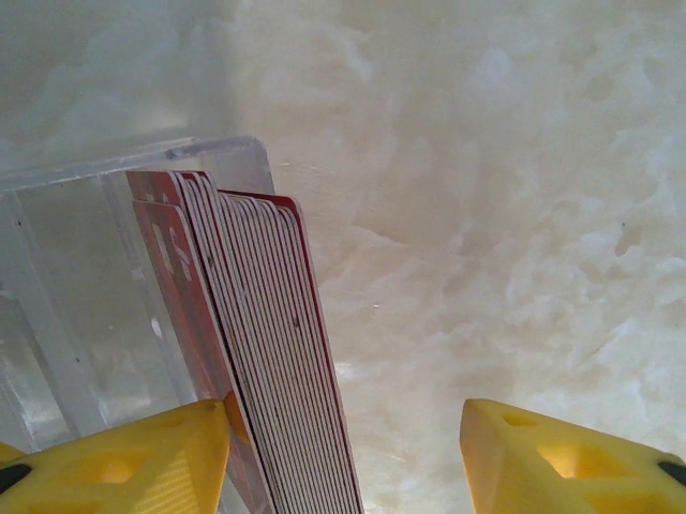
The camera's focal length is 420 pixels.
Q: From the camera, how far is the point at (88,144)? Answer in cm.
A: Its depth is about 13.6 cm.
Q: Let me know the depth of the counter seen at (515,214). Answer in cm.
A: The camera is 16.5 cm from the counter seen at (515,214).
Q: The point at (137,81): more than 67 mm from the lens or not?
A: Yes
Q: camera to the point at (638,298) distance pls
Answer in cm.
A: Roughly 18.6 cm.
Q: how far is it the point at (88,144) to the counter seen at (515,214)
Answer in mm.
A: Just about 155 mm.
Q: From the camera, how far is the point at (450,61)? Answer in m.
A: 0.145 m.
